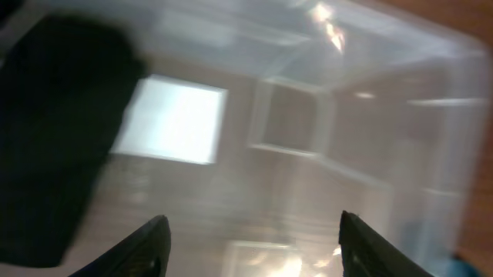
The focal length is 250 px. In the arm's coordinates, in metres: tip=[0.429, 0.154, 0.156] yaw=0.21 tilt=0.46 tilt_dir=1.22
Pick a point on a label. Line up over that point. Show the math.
Label: at (173, 119)
Spot straight below the gripper: (203, 165)
Error right in the picture ≈ -0.029 m
Error up in the picture ≈ 0.045 m
Picture right, in the arm's axes = (cos(yaw), sin(yaw)) = (cos(0.21), sin(0.21)) = (0.978, 0.208)
Picture up, in the arm's axes = (-sin(yaw), cos(yaw)) = (-0.208, 0.978)
Move = error right × picture right + error up × picture up = -0.029 × (0.978, 0.208) + 0.045 × (-0.208, 0.978) = (-0.038, 0.038) m
Goal = tip + move = (0.429, 0.154) + (-0.038, 0.038) = (0.391, 0.192) m
Distance to move = √((-0.038)² + 0.038²) = 0.054 m
Lined up to begin with (within 0.02 m)? 0.054 ≥ 0.02, so no
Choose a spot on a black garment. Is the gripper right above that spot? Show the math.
Black garment: at (53, 131)
Spot straight below the gripper: (203, 165)
Error right in the picture ≈ -0.132 m
Error up in the picture ≈ 0.033 m
Picture right, in the arm's axes = (cos(yaw), sin(yaw)) = (cos(0.21), sin(0.21)) = (0.978, 0.208)
Picture up, in the arm's axes = (-sin(yaw), cos(yaw)) = (-0.208, 0.978)
Move = error right × picture right + error up × picture up = -0.132 × (0.978, 0.208) + 0.033 × (-0.208, 0.978) = (-0.136, 0.005) m
Goal = tip + move = (0.429, 0.154) + (-0.136, 0.005) = (0.293, 0.159) m
Distance to move = √((-0.136)² + 0.005²) = 0.136 m
Lined up (within 0.02 m)? 0.136 ≥ 0.02, so no
